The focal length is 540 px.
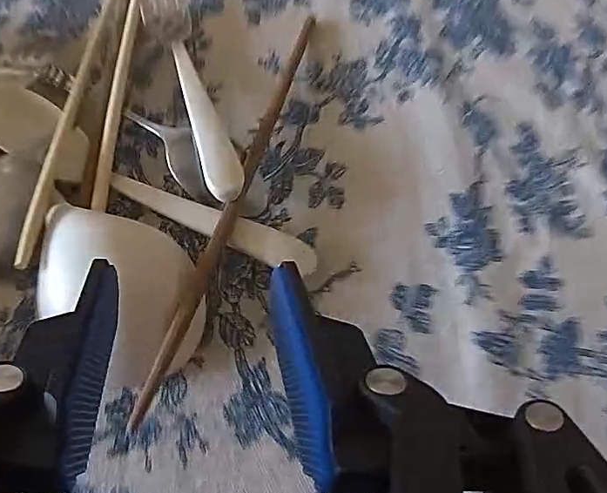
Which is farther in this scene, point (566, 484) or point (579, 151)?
point (579, 151)

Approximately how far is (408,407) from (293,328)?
0.104ft

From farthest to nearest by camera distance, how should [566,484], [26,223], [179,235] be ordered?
[179,235] → [26,223] → [566,484]

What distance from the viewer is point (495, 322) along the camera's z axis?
0.187m

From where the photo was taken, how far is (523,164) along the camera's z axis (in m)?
0.222

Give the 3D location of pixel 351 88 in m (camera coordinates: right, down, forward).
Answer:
(0.023, -0.070, 0.236)

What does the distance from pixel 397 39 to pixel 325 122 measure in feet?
0.227

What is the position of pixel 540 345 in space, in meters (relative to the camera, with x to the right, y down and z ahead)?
(0.088, 0.039, 0.183)

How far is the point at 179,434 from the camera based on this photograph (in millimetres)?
162

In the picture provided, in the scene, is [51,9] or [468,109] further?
[51,9]

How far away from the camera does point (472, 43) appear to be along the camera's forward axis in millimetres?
257

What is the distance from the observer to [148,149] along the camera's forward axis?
0.214 metres

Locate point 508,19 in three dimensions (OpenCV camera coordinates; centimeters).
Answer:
(12.1, -12.0, 26.9)

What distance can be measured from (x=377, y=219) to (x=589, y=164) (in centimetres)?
11.0

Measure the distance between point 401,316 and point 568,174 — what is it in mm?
106

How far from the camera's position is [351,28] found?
25.7 cm

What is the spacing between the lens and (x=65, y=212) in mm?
177

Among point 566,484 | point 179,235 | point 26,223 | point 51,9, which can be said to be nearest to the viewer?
point 566,484

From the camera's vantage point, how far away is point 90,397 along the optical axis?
0.280 ft

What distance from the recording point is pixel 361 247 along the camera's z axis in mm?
198

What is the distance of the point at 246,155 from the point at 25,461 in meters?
0.167

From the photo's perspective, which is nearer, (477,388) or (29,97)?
(477,388)

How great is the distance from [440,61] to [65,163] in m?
0.181
